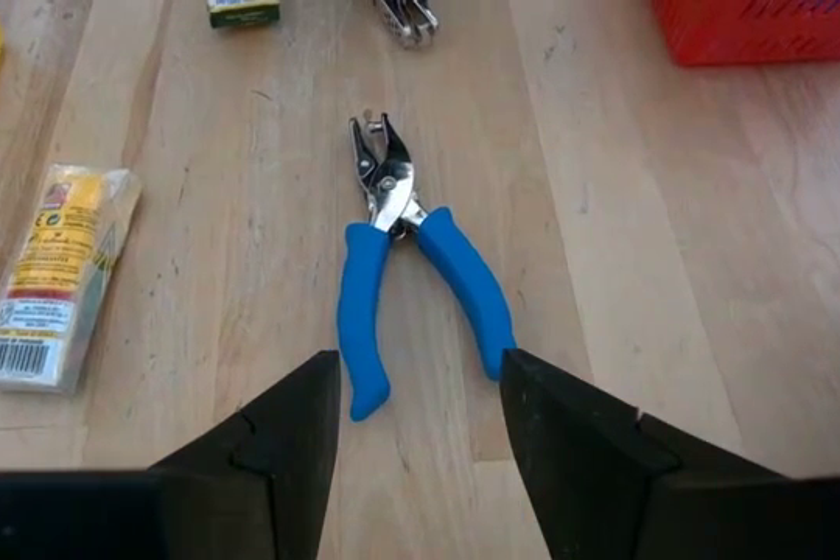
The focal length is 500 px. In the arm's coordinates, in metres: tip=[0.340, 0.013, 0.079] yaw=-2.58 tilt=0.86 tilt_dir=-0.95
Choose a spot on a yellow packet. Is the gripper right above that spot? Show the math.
Yellow packet: pixel (31, 349)
Going straight down, the gripper lands at: (419, 441)
Gap right in the picture: about -0.139 m
Gap up in the picture: about 0.029 m
Picture right, in the arm's axes = (cos(yaw), sin(yaw)) = (cos(-2.58), sin(-2.58)) = (-0.846, -0.533)
Picture up, in the arm's axes = (-sin(yaw), cos(yaw)) = (0.533, -0.846)
Move = gap right * picture right + gap up * picture up = -0.139 * (-0.846, -0.533) + 0.029 * (0.533, -0.846) = (0.133, 0.050) m
Goal = tip + move = (0.340, 0.013) + (0.133, 0.050) = (0.473, 0.063) m
Length of the move = sqrt(0.133^2 + 0.050^2) = 0.142 m
Lined up (within 0.02 m)? 0.142 >= 0.02, so no
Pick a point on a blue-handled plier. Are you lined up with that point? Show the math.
Blue-handled plier: pixel (397, 212)
Going straight down, the gripper lands at: (419, 441)
Gap right in the picture: about -0.005 m
Gap up in the picture: about 0.086 m
Picture right, in the arm's axes = (cos(yaw), sin(yaw)) = (cos(-2.58), sin(-2.58)) = (-0.846, -0.533)
Picture up, in the arm's axes = (-sin(yaw), cos(yaw)) = (0.533, -0.846)
Move = gap right * picture right + gap up * picture up = -0.005 * (-0.846, -0.533) + 0.086 * (0.533, -0.846) = (0.050, -0.070) m
Goal = tip + move = (0.340, 0.013) + (0.050, -0.070) = (0.390, -0.057) m
Length of the move = sqrt(0.050^2 + (-0.070)^2) = 0.086 m
Lined up (within 0.02 m)? 0.086 >= 0.02, so no
